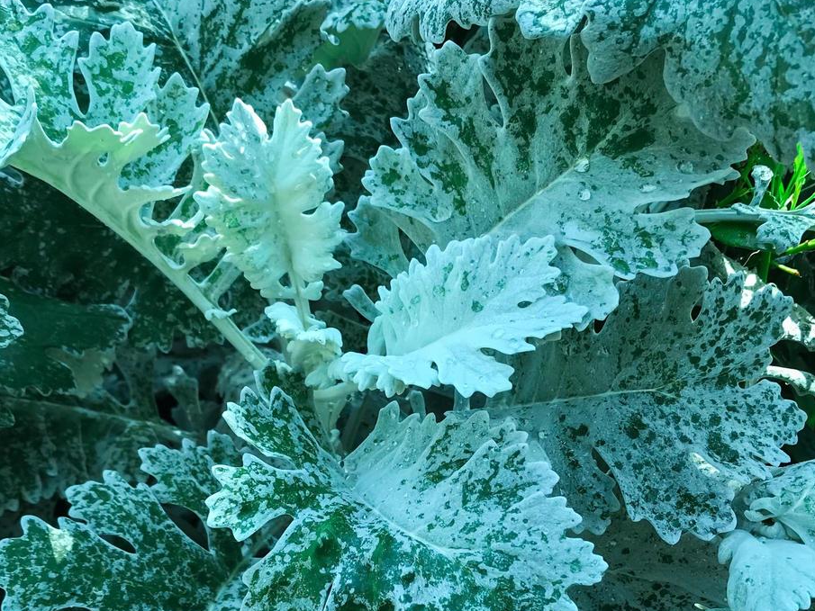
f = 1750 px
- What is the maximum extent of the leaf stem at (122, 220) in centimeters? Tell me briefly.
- Around 8.0 centimeters long.
